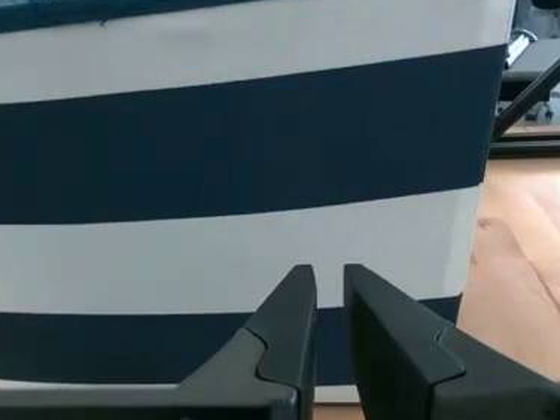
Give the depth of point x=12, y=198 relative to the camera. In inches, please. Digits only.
9.8
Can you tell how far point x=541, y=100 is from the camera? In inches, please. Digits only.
29.5
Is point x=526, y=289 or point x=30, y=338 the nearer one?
point x=30, y=338
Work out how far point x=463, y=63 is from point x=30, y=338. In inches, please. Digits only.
11.9
